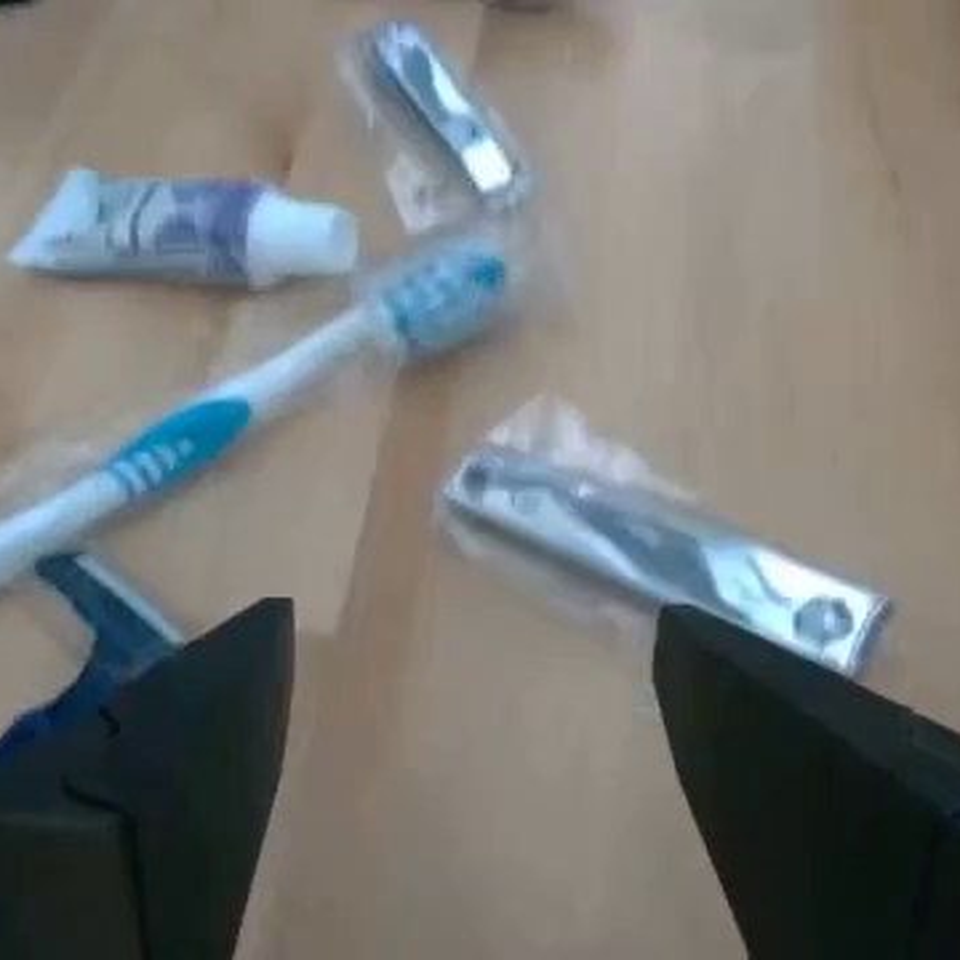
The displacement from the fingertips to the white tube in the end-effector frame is 3in to the left, 2in up and 5in forward.
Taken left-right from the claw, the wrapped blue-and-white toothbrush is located 2in to the left.
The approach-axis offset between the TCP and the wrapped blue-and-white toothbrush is 3in.
